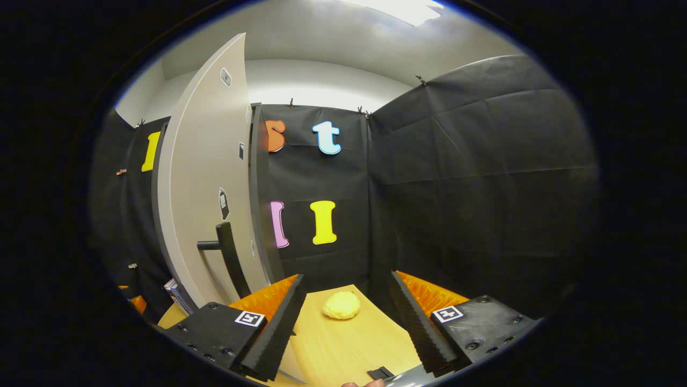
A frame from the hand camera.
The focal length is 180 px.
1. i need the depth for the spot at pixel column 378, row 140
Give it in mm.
Roughly 954 millimeters
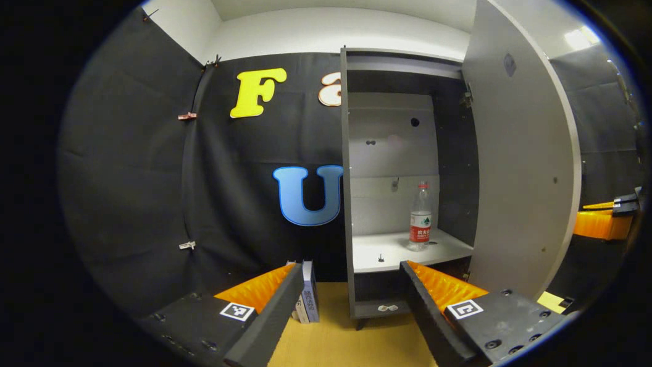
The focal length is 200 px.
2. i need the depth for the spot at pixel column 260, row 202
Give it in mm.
Roughly 864 millimeters
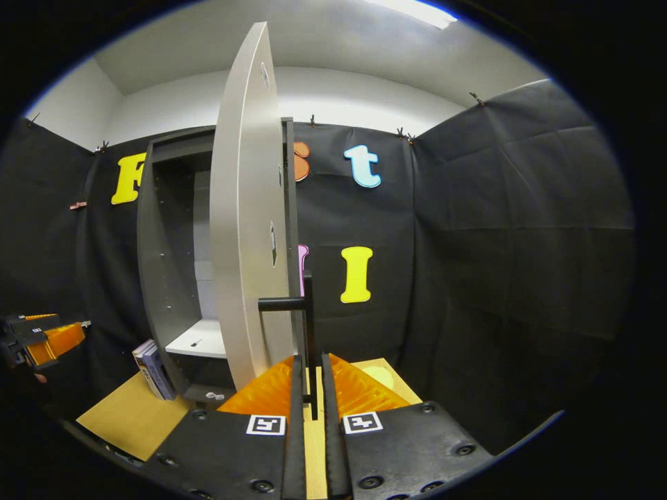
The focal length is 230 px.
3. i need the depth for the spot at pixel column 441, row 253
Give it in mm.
Roughly 868 millimeters
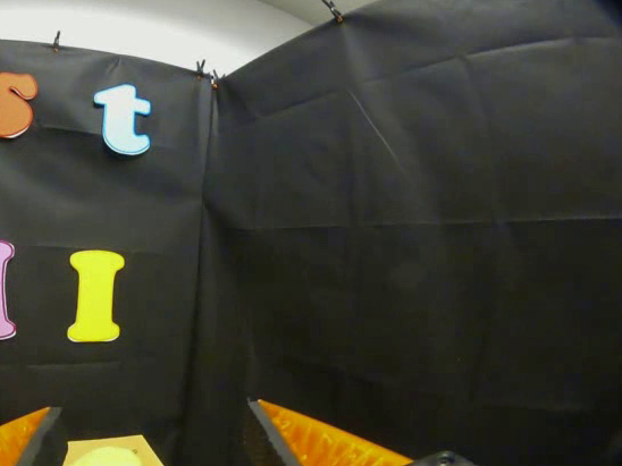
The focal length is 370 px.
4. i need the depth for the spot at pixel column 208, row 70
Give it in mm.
Roughly 1099 millimeters
